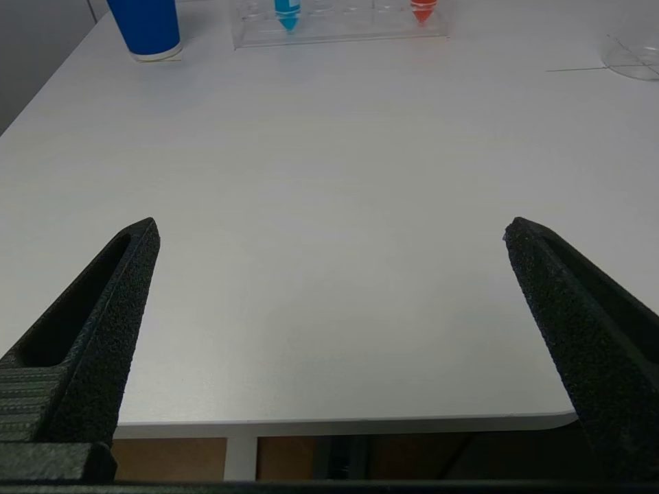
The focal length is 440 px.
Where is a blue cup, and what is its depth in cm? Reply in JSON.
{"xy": [139, 26], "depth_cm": 46.4}
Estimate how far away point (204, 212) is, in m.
0.309
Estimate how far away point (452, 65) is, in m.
0.440
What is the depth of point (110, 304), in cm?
8.9
